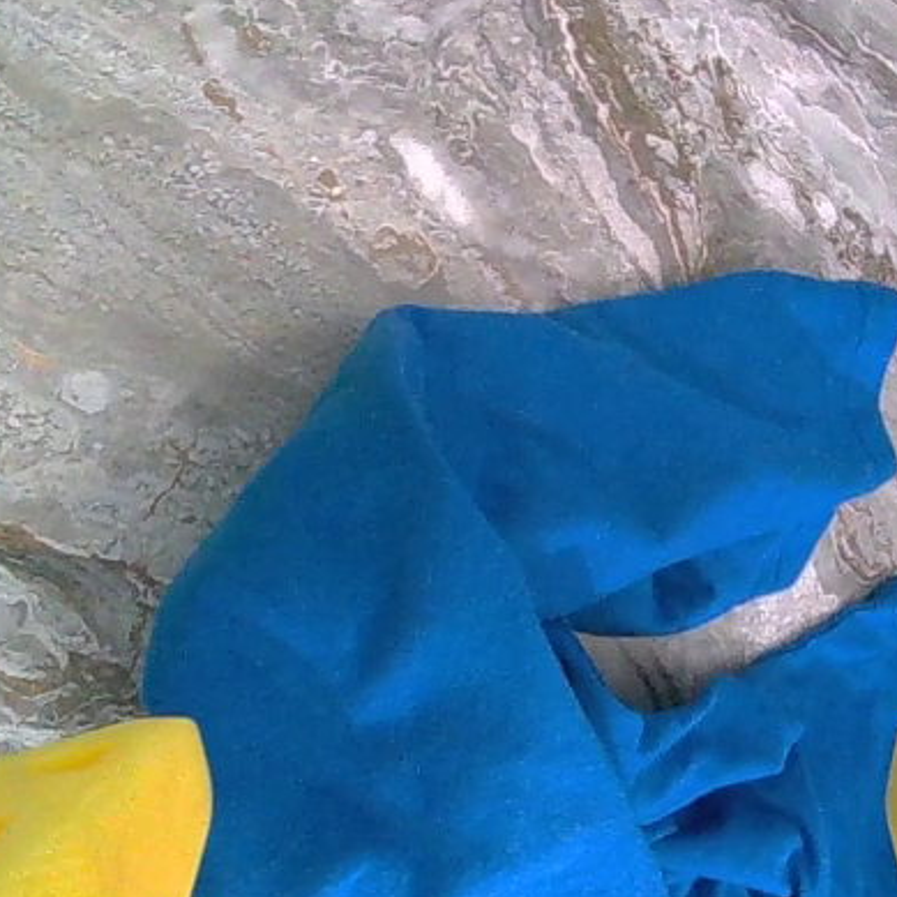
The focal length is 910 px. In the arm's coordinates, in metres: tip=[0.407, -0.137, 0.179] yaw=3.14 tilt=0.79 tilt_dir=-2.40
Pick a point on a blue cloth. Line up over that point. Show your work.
Blue cloth: pixel (506, 485)
Spot straight below the gripper: (249, 643)
Offset right in the picture ≈ 0.078 m
Offset up in the picture ≈ 0.029 m
Picture right, in the arm's axes = (cos(yaw), sin(yaw)) = (cos(3.14), sin(3.14)) = (-1.000, 0.002)
Picture up, in the arm's axes = (-sin(yaw), cos(yaw)) = (-0.002, -1.000)
Move = offset right · picture right + offset up · picture up = 0.078 · (-1.000, 0.002) + 0.029 · (-0.002, -1.000) = (-0.078, -0.029) m
Target = tip + move = (0.407, -0.137) + (-0.078, -0.029) = (0.329, -0.166) m
Distance to move = √((-0.078)² + (-0.029)²) = 0.083 m
Already lined up (within 0.02 m)? 0.083 ≥ 0.02, so no
